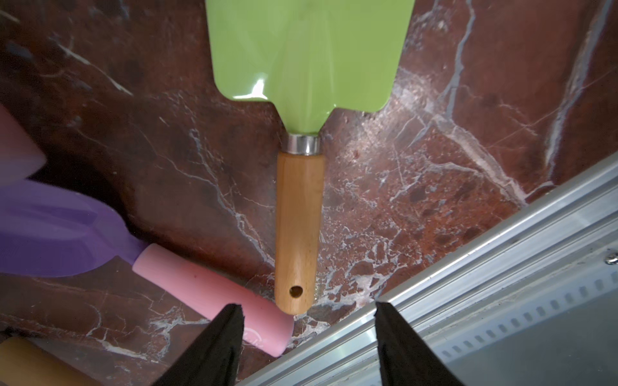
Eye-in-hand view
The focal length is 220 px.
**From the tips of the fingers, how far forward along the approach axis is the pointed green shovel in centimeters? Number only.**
4.0

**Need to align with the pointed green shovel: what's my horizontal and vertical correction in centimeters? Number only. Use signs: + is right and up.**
0.1, 9.5

